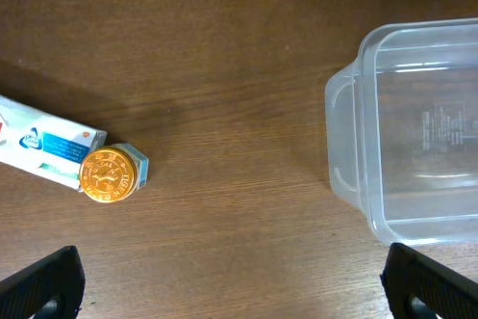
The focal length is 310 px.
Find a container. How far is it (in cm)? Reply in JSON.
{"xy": [435, 97], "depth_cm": 28.6}
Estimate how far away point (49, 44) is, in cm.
26.2
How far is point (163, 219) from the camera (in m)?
0.27
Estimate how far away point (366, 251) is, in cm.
28.9
